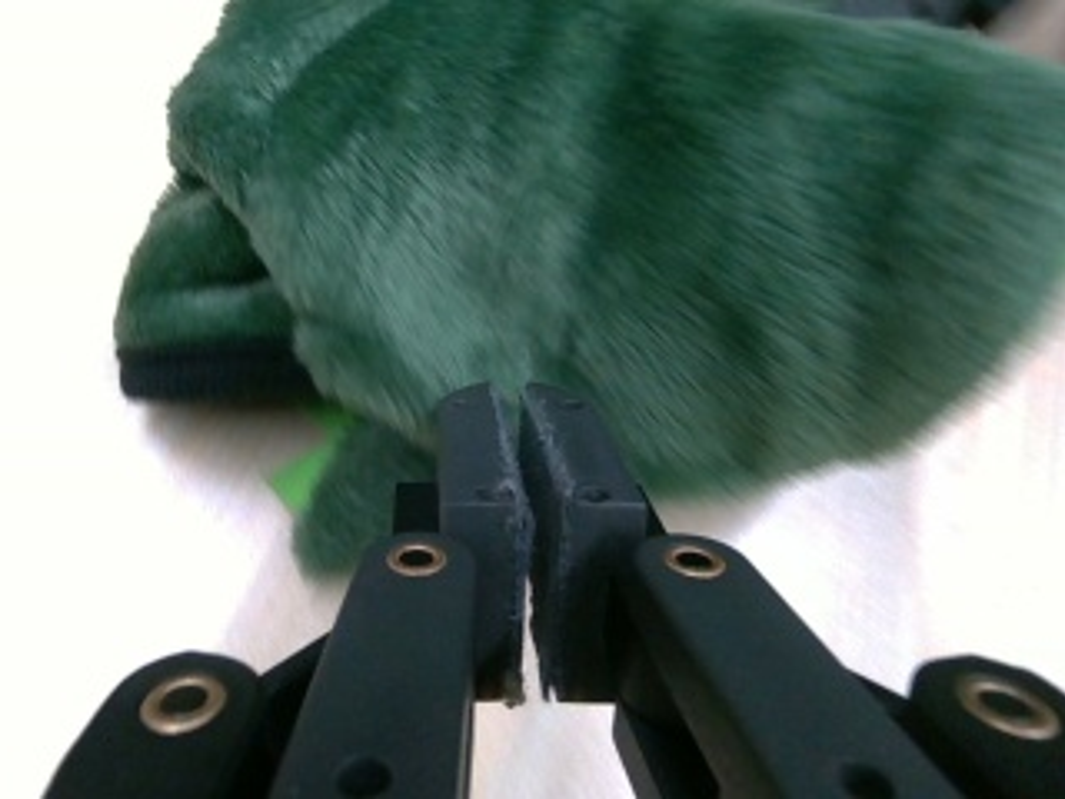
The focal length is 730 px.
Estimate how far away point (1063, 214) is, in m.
0.095
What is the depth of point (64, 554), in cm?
13.2
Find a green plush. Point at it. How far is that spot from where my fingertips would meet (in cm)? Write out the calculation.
Where the fingertips would meet: at (507, 447), depth ≈ 11.4 cm
Green plush: at (707, 211), depth ≈ 11.0 cm
Forward = object depth - fingertip depth = 11.0 - 11.4 = -0.4 cm
Right of the fingertips ≈ 3.0 cm
Down from the fingertips ≈ -3.6 cm
Total distance = sqrt(forward^2 + right^2 + down^2) = sqrt((-0.4)^2 + 3.0^2 + (-3.6)^2) = 4.7 cm
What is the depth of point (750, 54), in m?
0.108
